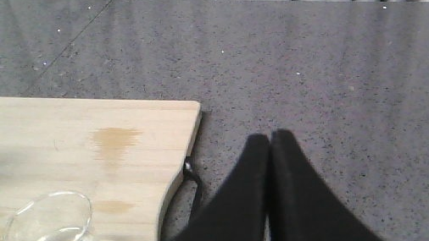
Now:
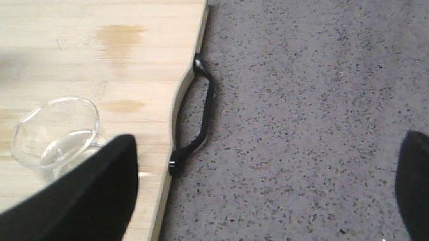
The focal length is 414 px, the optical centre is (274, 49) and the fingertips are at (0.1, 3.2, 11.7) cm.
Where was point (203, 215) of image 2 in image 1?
out of view
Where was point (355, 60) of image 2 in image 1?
[339, 167]
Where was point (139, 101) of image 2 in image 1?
[128, 202]
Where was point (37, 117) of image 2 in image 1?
[32, 210]
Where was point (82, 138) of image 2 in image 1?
[71, 235]
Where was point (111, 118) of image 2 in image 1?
[98, 219]
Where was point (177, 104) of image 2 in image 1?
[164, 206]
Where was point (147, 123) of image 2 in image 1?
[133, 224]
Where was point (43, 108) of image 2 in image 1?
[38, 202]
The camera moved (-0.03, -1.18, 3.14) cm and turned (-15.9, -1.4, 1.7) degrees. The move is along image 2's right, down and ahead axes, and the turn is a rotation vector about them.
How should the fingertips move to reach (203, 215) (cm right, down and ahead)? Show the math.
Match in image 1: out of view, so can't triangulate
Estimated depth ≈ 27.8 cm
Right of the camera = (x − centre x) × depth / focal length = (203 − 274) × 27.8 / 414 = -4.8 cm
Down from the camera = (y − centre y) × depth / focal length = (215 − 49) × 27.8 / 414 = 11.1 cm
From the fingertips = (right, down, depth) − fingertips = (-4.8, 11.1, 27.8) − (0.1, 3.2, 11.7) = (-4.9, 7.9, 16.1) cm
If I closed now, would that point be between the fingertips? no
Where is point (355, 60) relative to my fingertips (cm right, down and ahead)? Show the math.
Match in image 1: (339, 167)
Lens distortion: small
With the camera's turn undone = (339, 167) rotated by (15.9, 1.4, -1.7) degrees = (348, 47)
Parallax in y = 47 − 60 = -13 px
Pixels from centre = 47 − 49 = -2 px
Depth = (focal length × move down − pixels from centre × move ahead) / parallax = (414 × (-1.18) − (-2) × 3.14) / (-13) = (-488.52 − (-6.28)) / (-13) = -482.24 / (-13) = 37.1 cm
Right of the camera = (x − centre x) × depth / focal length = (355 − 274) × 37.1 / 414 = 7.3 cm
Down from the camera = (y − centre y) × depth / focal length = (60 − 49) × 37.1 / 414 = 1.0 cm
From the fingertips = (right, down, depth) − fingertips = (7.3, 1.0, 37.1) − (0.1, 3.2, 11.7) = (7.2, -2.2, 25.4) cm
If I closed now, would that point be between the fingertips? no
